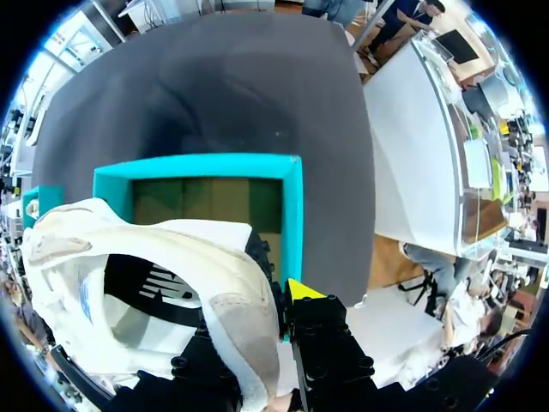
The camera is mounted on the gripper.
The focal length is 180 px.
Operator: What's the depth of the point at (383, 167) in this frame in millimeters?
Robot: 924
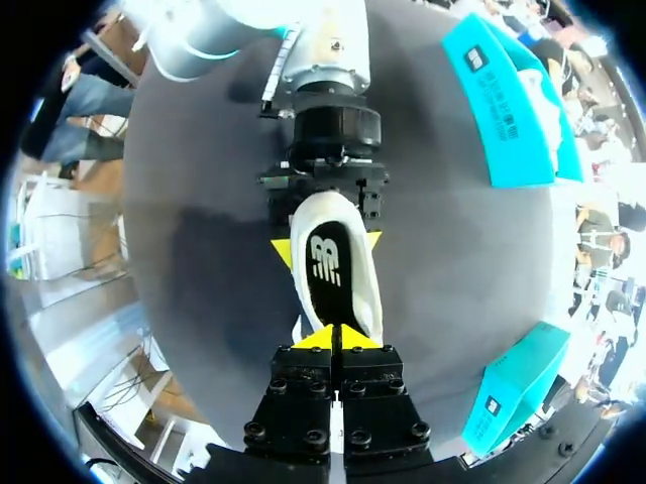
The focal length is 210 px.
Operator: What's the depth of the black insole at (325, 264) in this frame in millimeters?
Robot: 234
